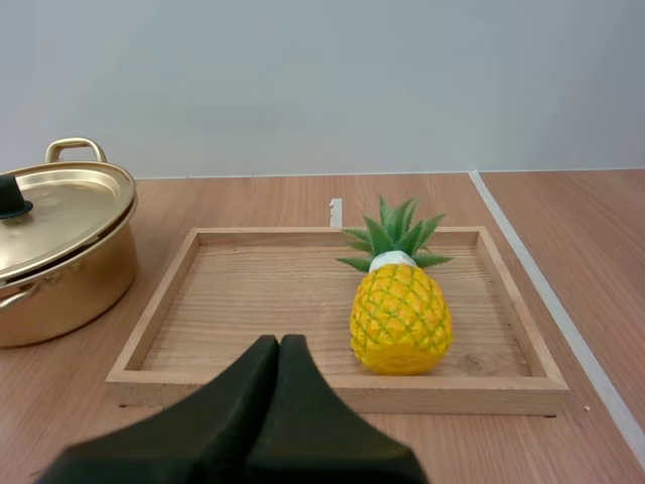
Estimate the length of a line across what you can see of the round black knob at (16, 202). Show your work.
Actual span ≈ 2.4 cm
Endpoints: (16, 182), (16, 216)
Span in the image = 216 - 182 = 34 px
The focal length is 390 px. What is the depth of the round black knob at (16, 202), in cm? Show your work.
Distance = focal length · actual span / span in the image = 390 · 2.4 / 34 = 27.5 cm
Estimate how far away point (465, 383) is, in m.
0.213
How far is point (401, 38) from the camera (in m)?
0.381
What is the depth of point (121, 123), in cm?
44.7
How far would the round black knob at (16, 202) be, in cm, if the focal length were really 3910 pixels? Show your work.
Distance = focal length · actual span / span in the image = 3910 · 2.4 / 34 = 276.0 cm
